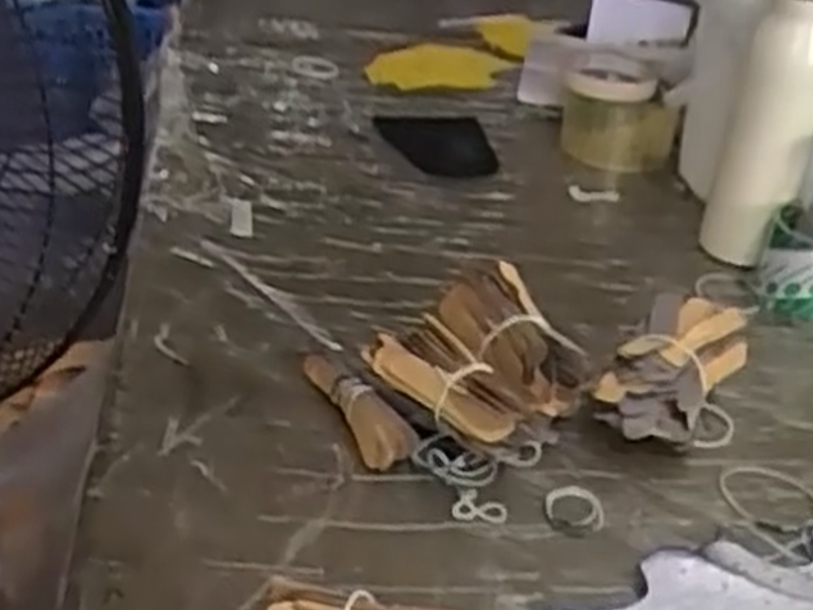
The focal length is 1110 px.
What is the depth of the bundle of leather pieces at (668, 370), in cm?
68.7
